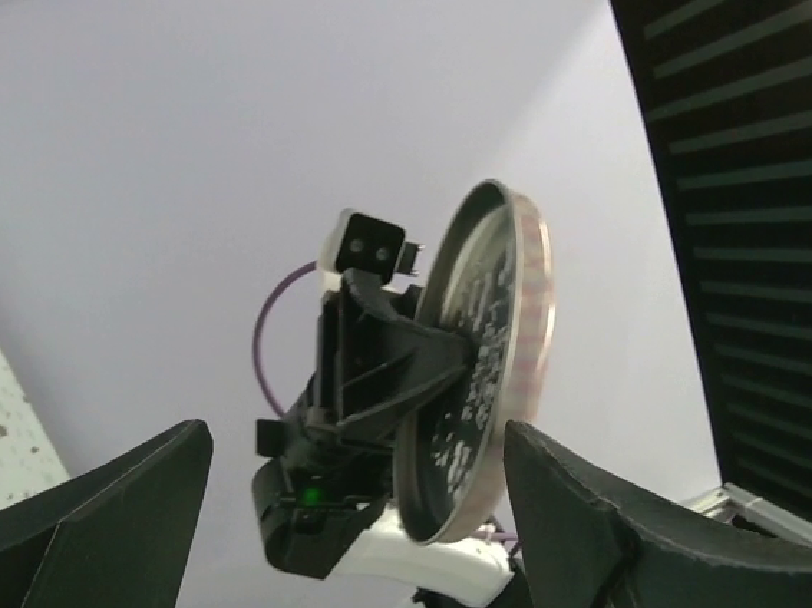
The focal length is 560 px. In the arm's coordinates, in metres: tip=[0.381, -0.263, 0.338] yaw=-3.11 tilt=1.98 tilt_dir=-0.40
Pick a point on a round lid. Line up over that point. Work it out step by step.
Round lid: at (488, 290)
Spot straight below the gripper: (354, 429)
Error right in the picture ≈ -0.039 m, after correcting for the viewing angle (in raw pixels, the point is right of the landing spot)
Error up in the picture ≈ 0.061 m
Picture right, in the arm's axes = (cos(yaw), sin(yaw)) = (cos(-3.11), sin(-3.11)) = (-1.000, -0.032)
Picture up, in the arm's axes = (-sin(yaw), cos(yaw)) = (0.032, -1.000)
Move = error right × picture right + error up × picture up = -0.039 × (-1.000, -0.032) + 0.061 × (0.032, -1.000) = (0.041, -0.060) m
New position = tip + move = (0.381, -0.263) + (0.041, -0.060) = (0.422, -0.323) m
Length of the move = √(0.041² + (-0.060)²) = 0.073 m
Lined up already (within 0.02 m)? 0.073 ≥ 0.02, so no
